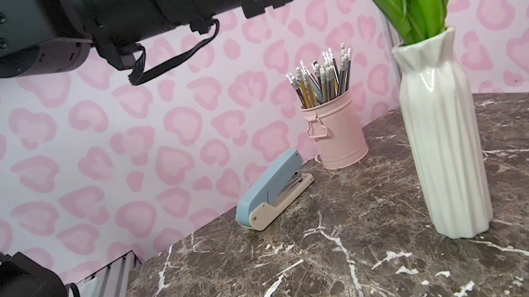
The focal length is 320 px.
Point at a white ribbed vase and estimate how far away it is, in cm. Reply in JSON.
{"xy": [435, 91], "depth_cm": 25.9}
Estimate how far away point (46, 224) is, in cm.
56.4
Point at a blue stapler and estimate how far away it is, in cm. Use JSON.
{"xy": [281, 184], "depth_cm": 51.9}
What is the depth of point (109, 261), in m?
0.62
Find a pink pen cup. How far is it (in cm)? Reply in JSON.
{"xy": [334, 125], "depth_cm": 53.9}
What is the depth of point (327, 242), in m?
0.40
